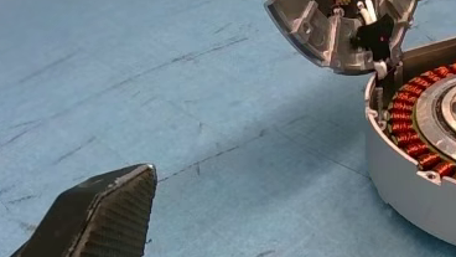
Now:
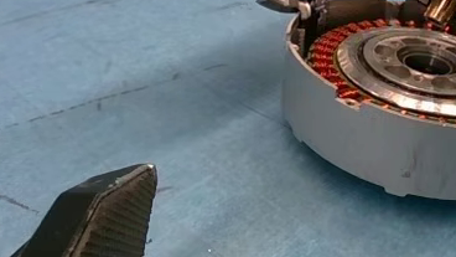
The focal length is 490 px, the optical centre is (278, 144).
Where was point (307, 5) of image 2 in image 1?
[383, 64]
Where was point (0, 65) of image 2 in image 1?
[107, 135]
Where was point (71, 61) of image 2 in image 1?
[167, 125]
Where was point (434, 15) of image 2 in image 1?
moved
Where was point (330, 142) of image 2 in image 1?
[418, 204]
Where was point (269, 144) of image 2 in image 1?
[358, 200]
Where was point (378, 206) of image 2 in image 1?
out of view
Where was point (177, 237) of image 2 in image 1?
out of view
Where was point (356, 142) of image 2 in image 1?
[444, 205]
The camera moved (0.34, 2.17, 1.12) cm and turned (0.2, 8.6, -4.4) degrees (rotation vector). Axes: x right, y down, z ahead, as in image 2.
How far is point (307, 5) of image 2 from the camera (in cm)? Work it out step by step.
Same point in image 1: (383, 64)
Lens distortion: small
Without the rotation = (383, 64) rotated by (-0.2, -8.6, 4.4) degrees = (314, 73)
Parallax in y = 73 - 5 = 68 px
Pixels from centre = 73 - 144 = -71 px
Depth = (focal length * move down - pixels from centre * move ahead) / parallax = (490 * 2.17 - (-71) * 1.12) / 68 = (1063.3 - (-79.52)) / 68 = 1142.82 / 68 = 16.8 cm
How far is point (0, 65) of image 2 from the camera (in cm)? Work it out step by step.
Same point in image 1: (107, 135)
Lens distortion: small
Without the rotation = (107, 135) rotated by (-0.2, -8.6, 4.4) degrees = (21, 119)
Parallax in y = 119 - 65 = 54 px
Pixels from centre = 119 - 144 = -25 px
Depth = (focal length * move down - pixels from centre * move ahead) / parallax = (490 * 2.17 - (-25) * 1.12) / 54 = (1063.3 - (-28)) / 54 = 1091.3 / 54 = 20.2 cm
